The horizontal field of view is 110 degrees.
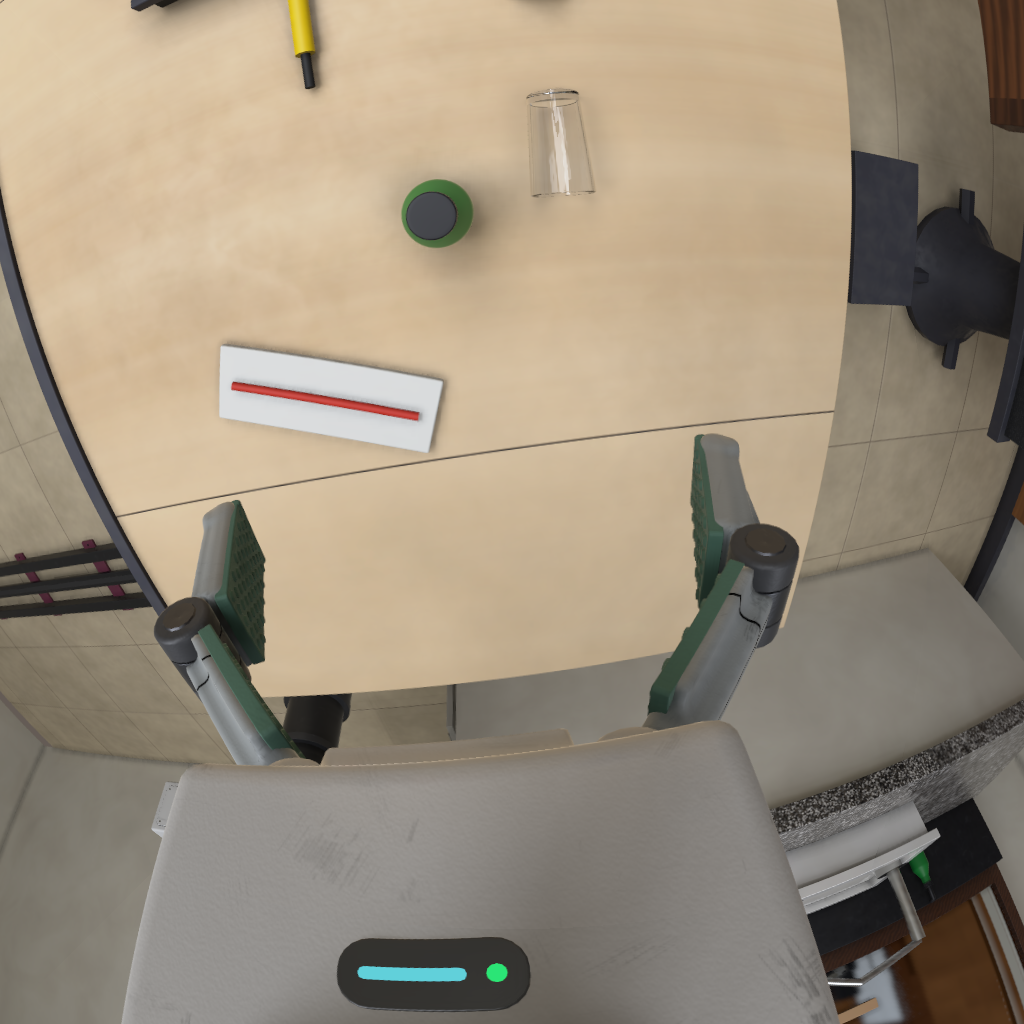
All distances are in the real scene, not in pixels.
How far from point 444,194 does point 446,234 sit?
0.89 inches

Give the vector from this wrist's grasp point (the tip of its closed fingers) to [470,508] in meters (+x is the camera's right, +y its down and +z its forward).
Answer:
(-0.026, 0.001, 0.354)

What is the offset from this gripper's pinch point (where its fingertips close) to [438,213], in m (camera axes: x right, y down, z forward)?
(-0.025, -0.156, 0.094)

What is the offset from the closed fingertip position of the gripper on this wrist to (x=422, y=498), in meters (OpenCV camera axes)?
(-0.071, -0.009, 0.344)

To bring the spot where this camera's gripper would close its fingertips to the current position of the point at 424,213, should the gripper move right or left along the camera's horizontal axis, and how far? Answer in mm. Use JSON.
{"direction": "left", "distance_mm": 33}

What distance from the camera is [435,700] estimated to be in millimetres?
1914

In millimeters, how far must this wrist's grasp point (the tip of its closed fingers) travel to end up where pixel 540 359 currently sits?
305

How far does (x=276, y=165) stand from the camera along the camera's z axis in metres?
0.323

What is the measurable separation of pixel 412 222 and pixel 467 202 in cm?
5.4

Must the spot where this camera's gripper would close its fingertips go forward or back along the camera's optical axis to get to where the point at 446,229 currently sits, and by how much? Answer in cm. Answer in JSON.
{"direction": "forward", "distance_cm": 9.9}

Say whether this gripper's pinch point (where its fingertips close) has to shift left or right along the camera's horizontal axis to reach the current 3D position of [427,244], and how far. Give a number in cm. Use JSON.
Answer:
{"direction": "left", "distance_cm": 3.9}

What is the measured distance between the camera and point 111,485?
462 millimetres

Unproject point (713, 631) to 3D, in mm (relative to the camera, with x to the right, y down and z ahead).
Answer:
(36, 21, 88)

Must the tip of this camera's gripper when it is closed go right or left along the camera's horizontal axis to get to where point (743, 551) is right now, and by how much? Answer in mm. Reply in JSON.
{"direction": "right", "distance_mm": 62}

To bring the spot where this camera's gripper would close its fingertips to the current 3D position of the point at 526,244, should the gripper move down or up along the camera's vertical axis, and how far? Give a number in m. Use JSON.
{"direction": "up", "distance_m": 0.205}

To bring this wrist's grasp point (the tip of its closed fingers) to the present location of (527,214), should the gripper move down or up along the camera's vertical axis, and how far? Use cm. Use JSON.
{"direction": "up", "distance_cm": 22.6}

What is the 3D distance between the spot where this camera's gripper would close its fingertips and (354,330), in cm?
31.1

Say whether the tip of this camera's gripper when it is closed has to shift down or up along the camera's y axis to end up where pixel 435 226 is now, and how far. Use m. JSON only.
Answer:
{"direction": "up", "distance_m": 0.150}

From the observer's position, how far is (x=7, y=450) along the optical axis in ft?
3.894
